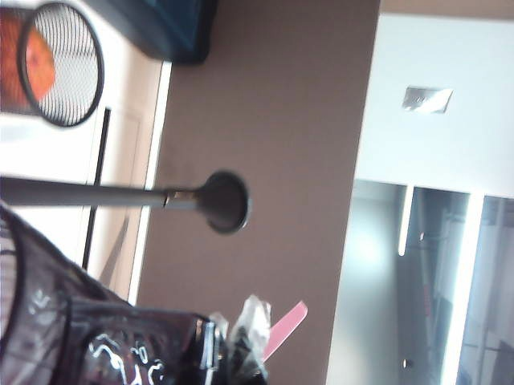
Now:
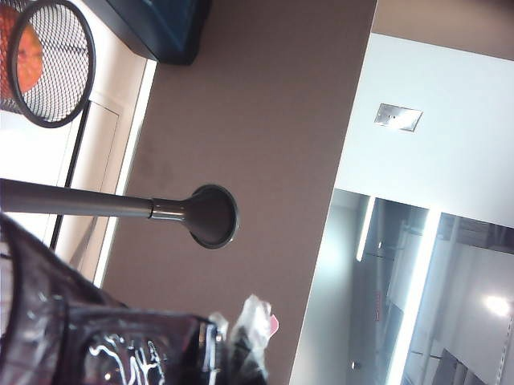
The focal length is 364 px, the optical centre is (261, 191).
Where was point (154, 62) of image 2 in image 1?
[169, 65]
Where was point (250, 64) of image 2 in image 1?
[262, 57]
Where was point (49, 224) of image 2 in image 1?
[81, 229]
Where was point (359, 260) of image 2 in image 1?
[401, 254]
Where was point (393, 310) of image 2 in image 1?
[442, 303]
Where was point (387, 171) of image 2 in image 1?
[421, 157]
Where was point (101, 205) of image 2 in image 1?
[116, 196]
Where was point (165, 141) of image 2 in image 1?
[185, 142]
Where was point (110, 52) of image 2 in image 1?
[125, 60]
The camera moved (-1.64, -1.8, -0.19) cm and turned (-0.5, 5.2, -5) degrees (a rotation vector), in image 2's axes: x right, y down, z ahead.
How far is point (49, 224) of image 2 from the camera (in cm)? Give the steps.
Match in image 1: (81, 229)
Lens distortion: small
Corrected for the turn = (81, 229) rotated by (0.5, -5.2, 5) degrees = (35, 210)
Parallax in x = 35 − 49 = -14 px
Pixels from centre = 35 − 261 = -226 px
Depth = (focal length × move right − pixels from centre × move ahead) ÷ parallax = (364 × (-1.64) − (-226) × (-0.19)) ÷ (-14) = (-596.96 − 42.94) ÷ (-14) = -639.9 ÷ (-14) = 45.7 cm
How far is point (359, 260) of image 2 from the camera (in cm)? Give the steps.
Match in image 1: (401, 254)
Lens distortion: small
Corrected for the turn = (401, 254) rotated by (0.5, -5.2, 5) degrees = (358, 259)
Parallax in x = 358 − 359 = -1 px, too small to triangulate
Depth by eye ≈ 449.8 cm
